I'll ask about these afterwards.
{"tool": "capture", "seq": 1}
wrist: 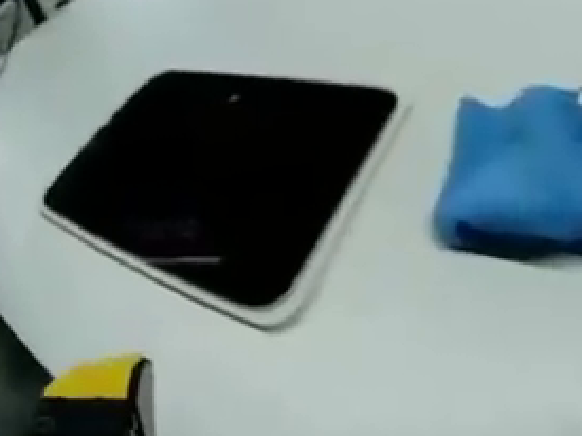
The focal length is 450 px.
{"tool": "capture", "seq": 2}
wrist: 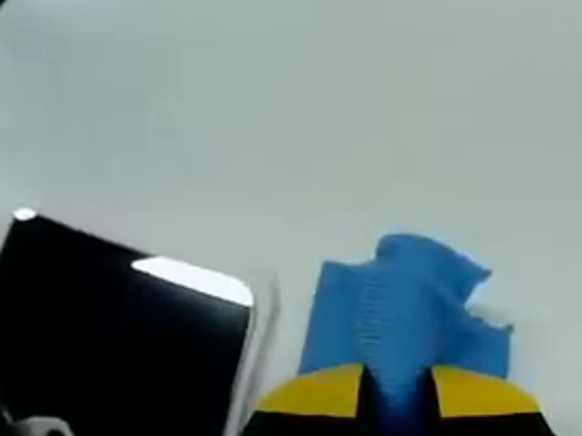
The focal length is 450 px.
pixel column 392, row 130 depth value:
205 millimetres.
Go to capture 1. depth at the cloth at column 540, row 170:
172 millimetres.
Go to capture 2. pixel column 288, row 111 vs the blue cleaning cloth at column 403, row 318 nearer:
The blue cleaning cloth at column 403, row 318.
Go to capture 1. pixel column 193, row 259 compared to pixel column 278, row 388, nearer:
Pixel column 278, row 388.
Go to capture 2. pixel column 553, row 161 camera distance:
167 millimetres.
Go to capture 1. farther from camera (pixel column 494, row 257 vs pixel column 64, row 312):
Pixel column 64, row 312.
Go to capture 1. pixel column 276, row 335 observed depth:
191 millimetres.
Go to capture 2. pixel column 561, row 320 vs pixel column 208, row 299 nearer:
Pixel column 561, row 320.
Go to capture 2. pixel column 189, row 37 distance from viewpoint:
310 millimetres.
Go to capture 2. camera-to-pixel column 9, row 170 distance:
342 millimetres.
